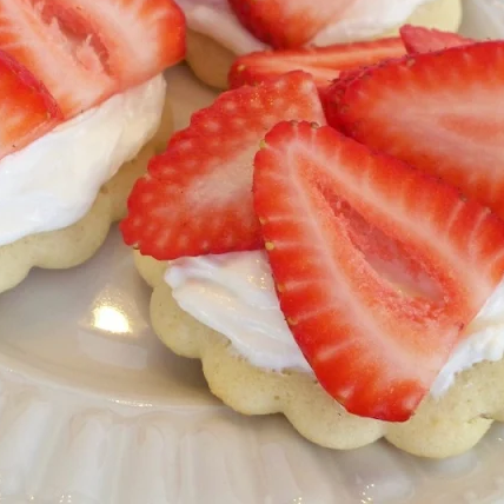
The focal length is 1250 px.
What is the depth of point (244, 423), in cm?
19.8
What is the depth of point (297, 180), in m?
0.183
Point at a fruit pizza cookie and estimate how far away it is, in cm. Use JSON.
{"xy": [386, 243], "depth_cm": 18.6}
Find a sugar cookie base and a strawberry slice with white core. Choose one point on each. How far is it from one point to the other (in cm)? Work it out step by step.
Sugar cookie base: at (432, 416), depth ≈ 19.3 cm
Strawberry slice with white core: at (372, 265), depth ≈ 18.7 cm
Difference in the image plane ≈ 2.5 cm
Depth difference = 19.3 − 18.7 = 0.6 cm
Straight-line distance = √(difference in the image plane² + depth difference²) = √(2.5² + 0.6²) = 2.6 cm
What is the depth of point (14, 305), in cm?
20.9
